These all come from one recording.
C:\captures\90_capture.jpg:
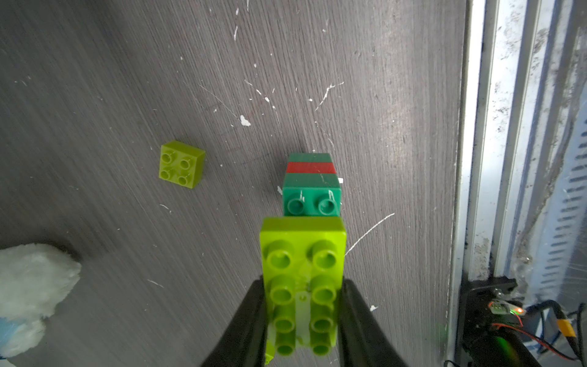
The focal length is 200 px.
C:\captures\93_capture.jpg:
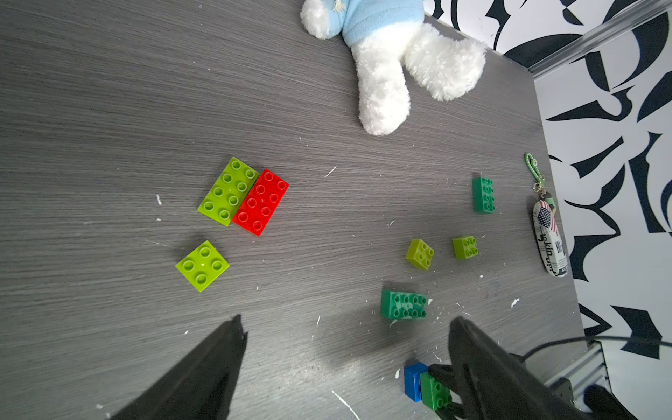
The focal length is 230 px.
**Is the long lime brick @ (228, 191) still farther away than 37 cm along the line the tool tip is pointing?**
No

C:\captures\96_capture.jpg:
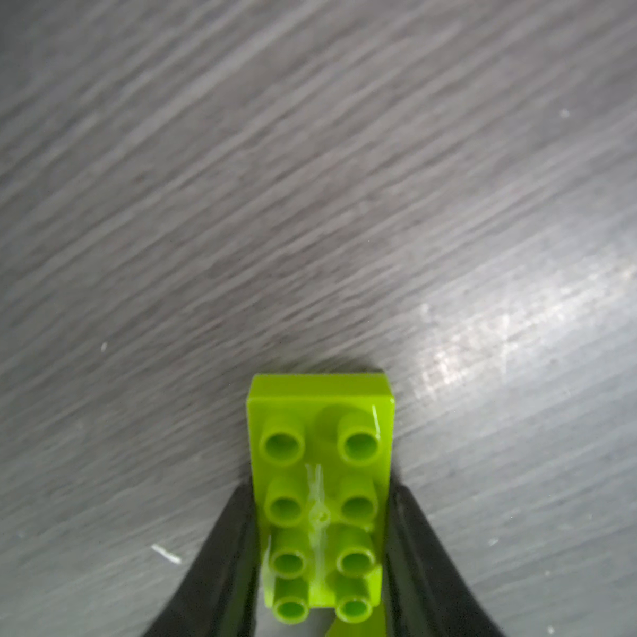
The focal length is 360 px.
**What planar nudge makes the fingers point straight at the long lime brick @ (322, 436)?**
0.2 cm to the right, 3.1 cm up

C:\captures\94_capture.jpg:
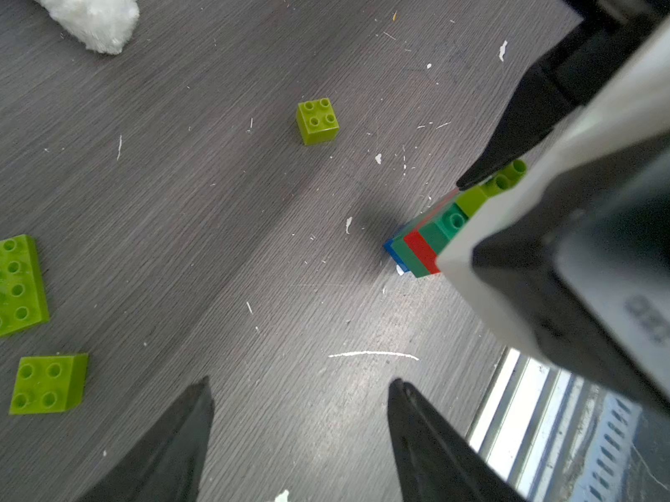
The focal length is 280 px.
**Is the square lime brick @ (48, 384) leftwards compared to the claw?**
Yes

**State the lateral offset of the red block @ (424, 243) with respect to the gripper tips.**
8.4 cm to the right

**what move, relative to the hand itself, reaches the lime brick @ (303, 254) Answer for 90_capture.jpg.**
0.1 cm to the right, 3.5 cm up, 1.1 cm back

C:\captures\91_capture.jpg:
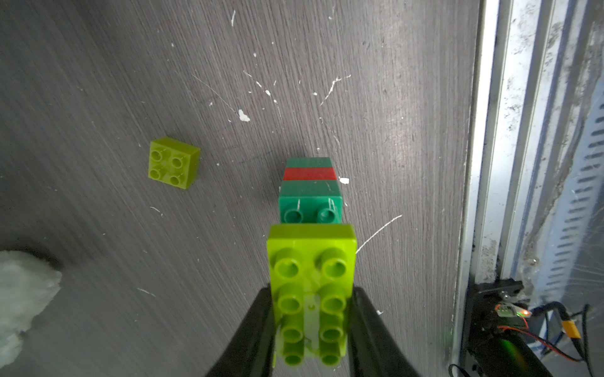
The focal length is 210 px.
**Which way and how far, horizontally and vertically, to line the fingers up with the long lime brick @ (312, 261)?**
0.2 cm to the right, 3.2 cm up

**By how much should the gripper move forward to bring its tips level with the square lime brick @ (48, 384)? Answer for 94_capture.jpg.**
~5.9 cm

